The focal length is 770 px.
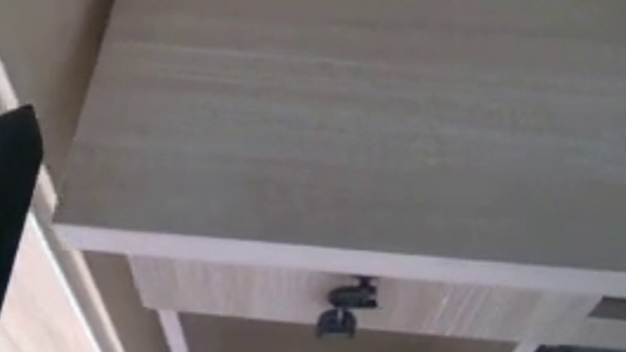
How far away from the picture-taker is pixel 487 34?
0.499 m

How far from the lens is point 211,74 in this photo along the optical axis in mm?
465

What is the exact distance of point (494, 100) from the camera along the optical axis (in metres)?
0.470

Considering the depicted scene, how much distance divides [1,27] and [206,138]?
124 mm

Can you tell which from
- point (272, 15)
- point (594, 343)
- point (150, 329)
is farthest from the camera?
point (150, 329)

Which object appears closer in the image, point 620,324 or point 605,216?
point 605,216

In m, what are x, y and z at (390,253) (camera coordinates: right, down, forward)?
(0.038, 0.040, 0.408)

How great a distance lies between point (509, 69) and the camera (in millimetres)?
484

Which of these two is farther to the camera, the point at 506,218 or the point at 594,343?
the point at 594,343

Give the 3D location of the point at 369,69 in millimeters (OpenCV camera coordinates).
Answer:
(32, -64, 476)

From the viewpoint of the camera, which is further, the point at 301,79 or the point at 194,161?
the point at 301,79

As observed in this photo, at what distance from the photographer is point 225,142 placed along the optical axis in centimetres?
43.9

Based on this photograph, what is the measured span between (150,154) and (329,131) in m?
0.102

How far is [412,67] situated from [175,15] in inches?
5.96

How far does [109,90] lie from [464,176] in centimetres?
20.9

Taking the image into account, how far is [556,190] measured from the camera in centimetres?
43.9

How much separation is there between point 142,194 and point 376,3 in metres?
0.201

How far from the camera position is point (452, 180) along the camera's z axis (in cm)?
43.7

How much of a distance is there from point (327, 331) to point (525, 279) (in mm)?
126

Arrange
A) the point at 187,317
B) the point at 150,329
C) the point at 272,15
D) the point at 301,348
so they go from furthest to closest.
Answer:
1. the point at 301,348
2. the point at 150,329
3. the point at 187,317
4. the point at 272,15

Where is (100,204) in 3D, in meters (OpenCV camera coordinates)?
(-0.116, 0.015, 0.412)

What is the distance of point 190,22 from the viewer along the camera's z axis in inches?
19.15

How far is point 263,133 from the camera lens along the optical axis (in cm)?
44.4
